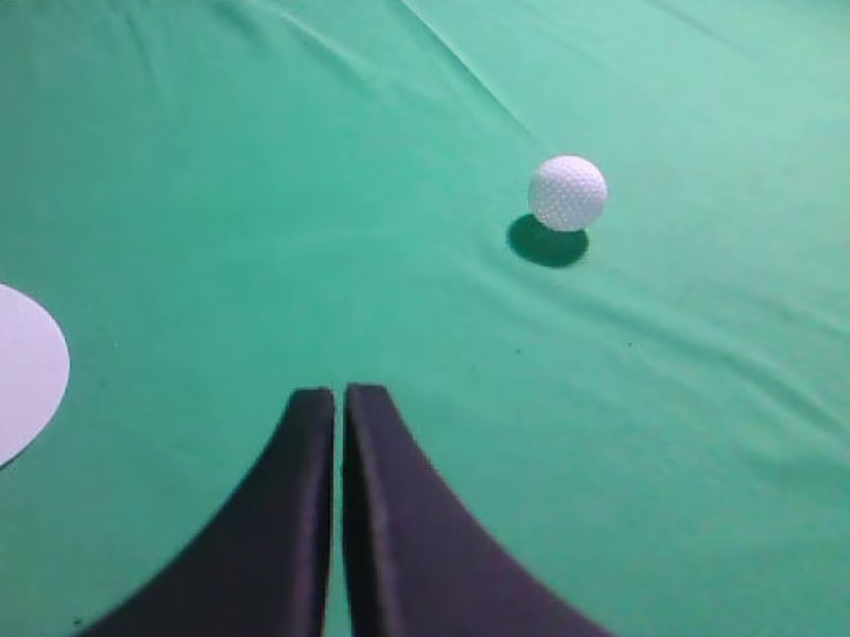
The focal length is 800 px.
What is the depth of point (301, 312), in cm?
37.5
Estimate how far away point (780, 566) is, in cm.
28.5
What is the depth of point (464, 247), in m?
0.42
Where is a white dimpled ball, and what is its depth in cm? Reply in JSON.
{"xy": [566, 190], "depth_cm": 40.4}
